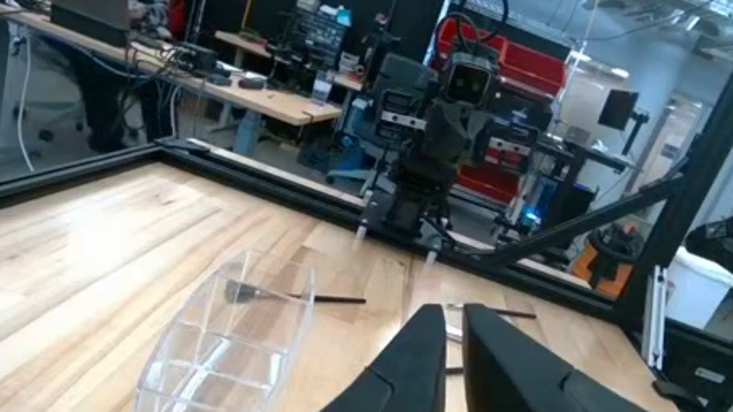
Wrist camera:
For the spot at pixel column 412, row 222 versus the spot at pixel column 105, row 391, the deeper object is the spot at pixel column 412, row 222.
Depth comparison of the spot at pixel column 239, row 299 and the spot at pixel column 425, row 181: the farther is the spot at pixel column 425, row 181.
The camera is separated from the spot at pixel column 12, row 71 by 271.2 centimeters.
The vector from the spot at pixel column 239, row 299 to the spot at pixel column 661, row 386 has a length of 48.8 centimeters.
Straight-line distance, the spot at pixel column 105, row 391 to the spot at pixel column 412, row 222: 49.1 centimeters.
The image puts the spot at pixel column 661, row 386 at a depth of 57.5 centimeters.
As the crow flies, the spot at pixel column 425, row 181 to the spot at pixel column 12, row 71 is 273.1 centimeters.
